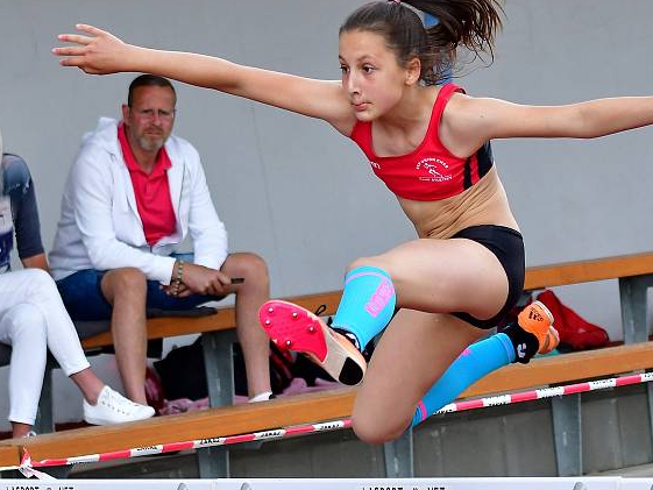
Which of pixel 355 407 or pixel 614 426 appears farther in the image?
pixel 614 426

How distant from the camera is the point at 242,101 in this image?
1866 centimetres

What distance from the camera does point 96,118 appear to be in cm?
1760

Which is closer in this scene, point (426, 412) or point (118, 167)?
point (426, 412)

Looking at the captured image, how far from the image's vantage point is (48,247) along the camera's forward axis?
17.3 metres

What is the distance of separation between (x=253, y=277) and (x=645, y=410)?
288cm

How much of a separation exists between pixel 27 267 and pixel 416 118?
212 inches

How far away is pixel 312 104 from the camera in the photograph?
9924 millimetres

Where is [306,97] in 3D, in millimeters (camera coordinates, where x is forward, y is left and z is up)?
(9932, 56, 422)

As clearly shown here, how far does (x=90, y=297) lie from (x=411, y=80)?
511 cm

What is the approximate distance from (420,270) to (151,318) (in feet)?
19.4

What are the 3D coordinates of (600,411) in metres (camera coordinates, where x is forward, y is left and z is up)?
(16.51, -1.30, -0.79)

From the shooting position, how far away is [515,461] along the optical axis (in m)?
16.1

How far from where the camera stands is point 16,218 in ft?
48.6

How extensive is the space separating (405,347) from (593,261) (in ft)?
25.9

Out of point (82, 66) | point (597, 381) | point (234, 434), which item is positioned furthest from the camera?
point (597, 381)

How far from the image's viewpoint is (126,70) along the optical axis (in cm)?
960

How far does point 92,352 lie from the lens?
15.1 m

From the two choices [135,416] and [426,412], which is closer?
[426,412]

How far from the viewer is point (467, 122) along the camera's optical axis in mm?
9555

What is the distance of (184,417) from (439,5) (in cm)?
404

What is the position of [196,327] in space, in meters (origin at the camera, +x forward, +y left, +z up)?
(15.04, 0.56, -0.36)

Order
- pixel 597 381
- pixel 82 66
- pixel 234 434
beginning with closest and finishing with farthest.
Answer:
pixel 82 66 < pixel 234 434 < pixel 597 381
